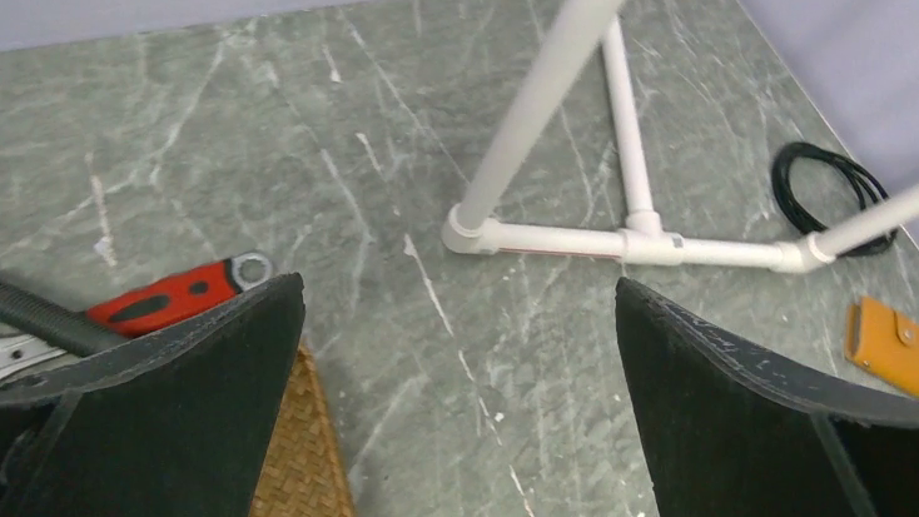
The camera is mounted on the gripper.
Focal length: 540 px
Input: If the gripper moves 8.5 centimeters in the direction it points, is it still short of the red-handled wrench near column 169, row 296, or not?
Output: yes
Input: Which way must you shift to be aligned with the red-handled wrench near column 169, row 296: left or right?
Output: left
